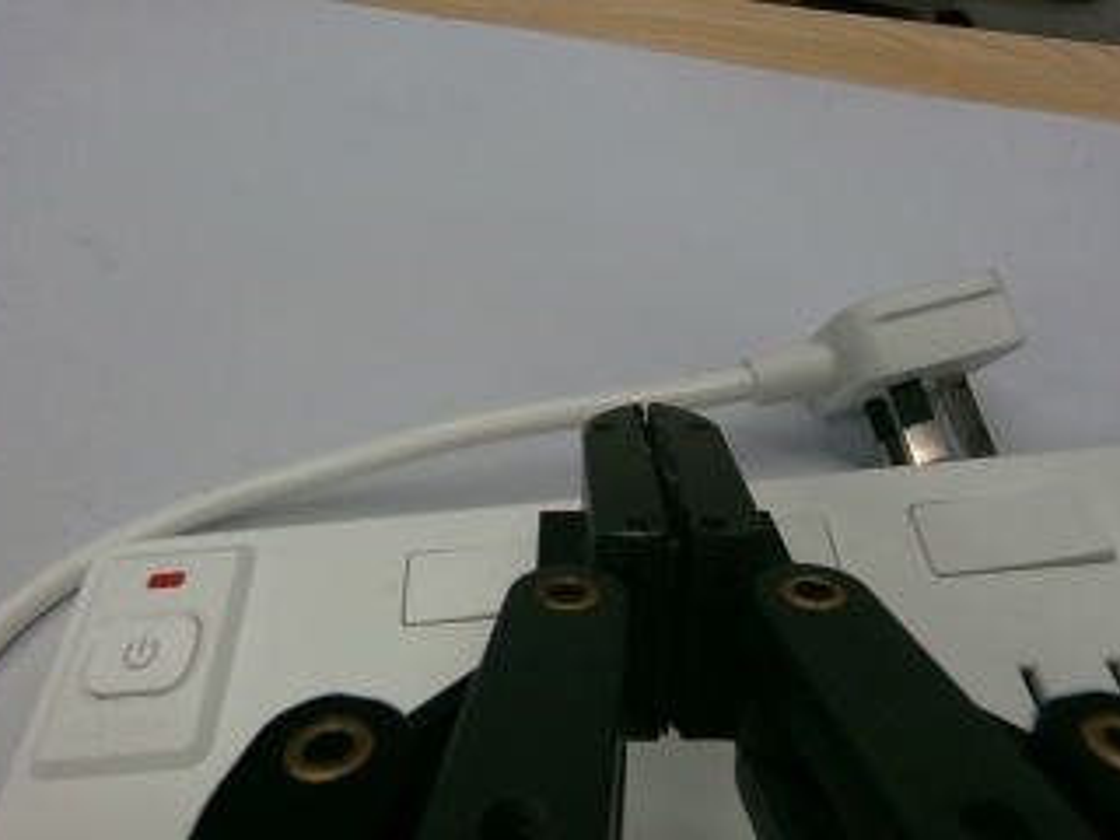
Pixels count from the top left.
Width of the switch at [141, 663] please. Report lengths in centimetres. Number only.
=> 1.8
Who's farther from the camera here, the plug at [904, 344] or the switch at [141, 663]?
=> plug
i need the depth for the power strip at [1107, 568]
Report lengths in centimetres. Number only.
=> 12.1
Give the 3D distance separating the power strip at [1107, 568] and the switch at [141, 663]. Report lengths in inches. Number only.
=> 6.2
